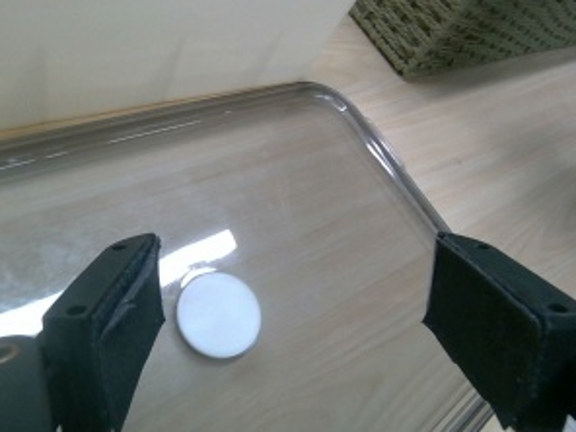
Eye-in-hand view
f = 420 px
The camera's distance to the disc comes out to 0.171 meters.
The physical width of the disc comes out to 0.034 meters.
